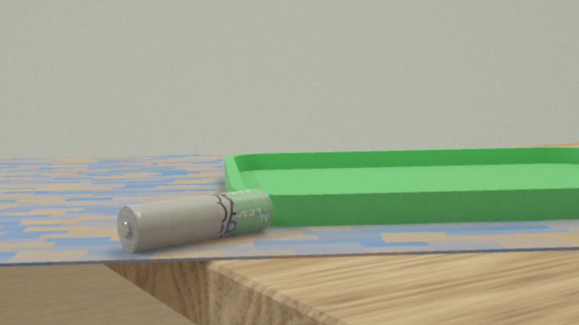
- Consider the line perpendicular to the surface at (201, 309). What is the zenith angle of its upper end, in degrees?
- 90°
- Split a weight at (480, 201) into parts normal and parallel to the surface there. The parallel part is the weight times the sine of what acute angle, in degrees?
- 90°
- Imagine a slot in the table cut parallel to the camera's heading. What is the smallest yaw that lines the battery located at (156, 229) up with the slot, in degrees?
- 50°
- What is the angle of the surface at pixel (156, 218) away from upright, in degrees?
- 30°
